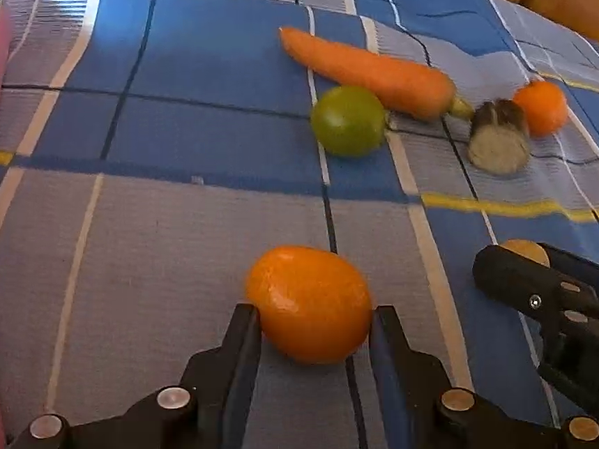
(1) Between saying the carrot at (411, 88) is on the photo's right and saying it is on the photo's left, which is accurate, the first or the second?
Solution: the first
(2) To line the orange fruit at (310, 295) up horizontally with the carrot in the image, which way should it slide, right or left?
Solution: right
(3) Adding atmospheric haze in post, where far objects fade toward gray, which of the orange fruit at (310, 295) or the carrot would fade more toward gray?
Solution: the carrot
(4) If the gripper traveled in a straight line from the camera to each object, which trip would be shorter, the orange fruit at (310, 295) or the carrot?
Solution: the orange fruit
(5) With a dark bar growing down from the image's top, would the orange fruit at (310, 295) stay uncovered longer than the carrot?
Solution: yes
